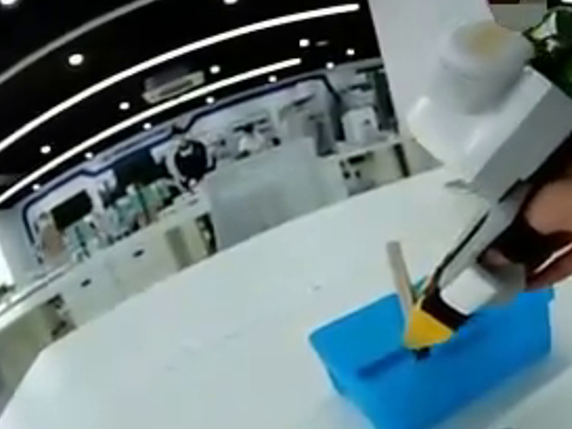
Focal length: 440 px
> What's the camera-distance offset of point [95, 411] beyond the container seen at [436, 367]? No need to be exact.
~11 inches
> Could you estimate how far point [122, 417] is from the camera? No need to be exact.
~19 inches
> Tell me if point [562, 155] is farther away than point [409, 427]. (Y/N)
N
> Work out how far point [495, 157] is from the camera's viewpoint. No need to be exact.
~7 inches
> Could you check which is nearer to the camera, point [516, 402] or point [227, 206]?
Point [516, 402]
> What's the 3D distance the container seen at [436, 367] to point [516, 402]? No need to be exact.
~3 inches
